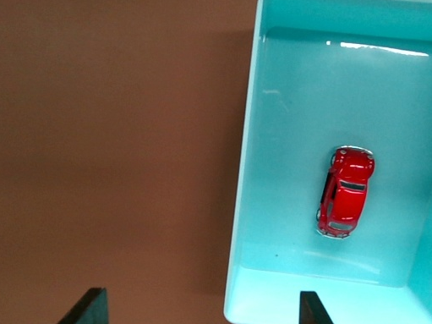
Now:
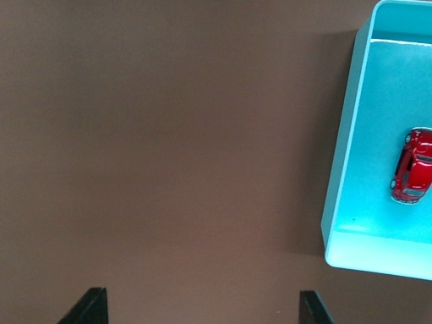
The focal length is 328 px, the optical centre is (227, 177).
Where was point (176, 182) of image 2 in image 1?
[65, 212]
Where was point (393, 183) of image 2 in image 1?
[319, 214]
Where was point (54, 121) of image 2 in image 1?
out of view
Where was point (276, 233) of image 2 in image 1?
[186, 272]
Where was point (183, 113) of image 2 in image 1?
[65, 131]
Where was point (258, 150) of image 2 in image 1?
[157, 174]
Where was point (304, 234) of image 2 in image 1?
[219, 273]
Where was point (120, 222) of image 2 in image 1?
[5, 258]
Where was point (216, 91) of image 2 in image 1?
[101, 104]
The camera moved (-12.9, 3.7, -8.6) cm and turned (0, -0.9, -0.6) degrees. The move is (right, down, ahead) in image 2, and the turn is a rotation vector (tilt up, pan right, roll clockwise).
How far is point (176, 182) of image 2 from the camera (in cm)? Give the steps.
Same point in image 1: (65, 212)
Lens distortion: small
With the camera's turn undone = (65, 212) rotated by (0, 0.9, 0.6) degrees = (71, 210)
Disparity in x = 71 − 176 = -105 px
Pixels from centre = 71 − 227 = -156 px
Depth = (focal length × move right − pixels from centre × move ahead) ÷ disparity = (328 × (-12.9) − (-156) × (-8.6)) ÷ (-105) = (-4231.2 − 1341.6) ÷ (-105) = -5572.8 ÷ (-105) = 53.1 cm
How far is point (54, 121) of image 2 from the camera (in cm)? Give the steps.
Same point in image 1: out of view, so can't triangulate
Depth ≈ 52.2 cm
